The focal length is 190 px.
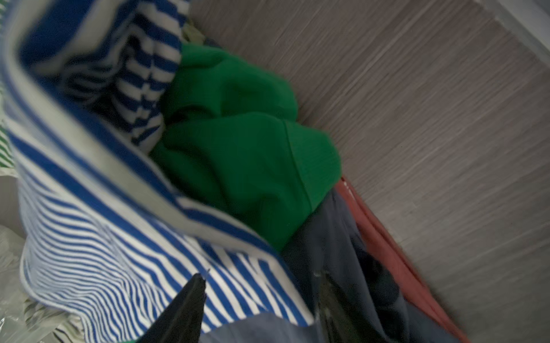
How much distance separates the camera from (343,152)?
145 millimetres

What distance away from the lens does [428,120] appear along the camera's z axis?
0.124 meters

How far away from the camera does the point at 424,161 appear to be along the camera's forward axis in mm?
129

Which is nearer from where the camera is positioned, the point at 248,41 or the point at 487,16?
the point at 487,16

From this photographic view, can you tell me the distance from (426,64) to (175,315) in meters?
0.180

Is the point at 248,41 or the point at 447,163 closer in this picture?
the point at 447,163

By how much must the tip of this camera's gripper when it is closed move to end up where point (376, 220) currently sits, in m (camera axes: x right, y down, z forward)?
(0.080, -0.017, 0.049)

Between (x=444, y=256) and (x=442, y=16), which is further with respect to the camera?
(x=444, y=256)

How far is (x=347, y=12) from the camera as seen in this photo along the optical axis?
12.8 centimetres

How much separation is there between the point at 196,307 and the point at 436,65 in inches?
7.13

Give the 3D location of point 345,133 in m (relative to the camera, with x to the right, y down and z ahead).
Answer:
(0.057, -0.027, 0.142)

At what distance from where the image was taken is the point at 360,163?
14.3cm

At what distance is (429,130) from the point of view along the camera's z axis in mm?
125

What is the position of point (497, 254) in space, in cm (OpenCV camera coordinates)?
(14.9, 5.0, 12.5)

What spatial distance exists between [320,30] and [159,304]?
214mm

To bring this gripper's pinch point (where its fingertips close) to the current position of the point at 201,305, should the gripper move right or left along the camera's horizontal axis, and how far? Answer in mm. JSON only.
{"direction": "left", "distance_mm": 33}

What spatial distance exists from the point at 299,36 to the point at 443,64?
0.093m

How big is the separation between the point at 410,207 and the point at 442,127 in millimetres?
53

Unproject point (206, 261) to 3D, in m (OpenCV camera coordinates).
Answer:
(-0.033, 0.044, 0.101)

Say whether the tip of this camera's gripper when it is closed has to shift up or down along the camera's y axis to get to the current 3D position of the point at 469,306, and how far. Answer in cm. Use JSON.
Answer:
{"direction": "down", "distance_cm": 3.9}

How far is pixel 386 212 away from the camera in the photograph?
0.143 m

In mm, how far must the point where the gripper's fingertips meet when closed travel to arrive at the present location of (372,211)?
96

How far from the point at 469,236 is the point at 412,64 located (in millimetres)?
113

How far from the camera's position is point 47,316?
0.210 meters

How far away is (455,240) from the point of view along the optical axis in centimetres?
13.2
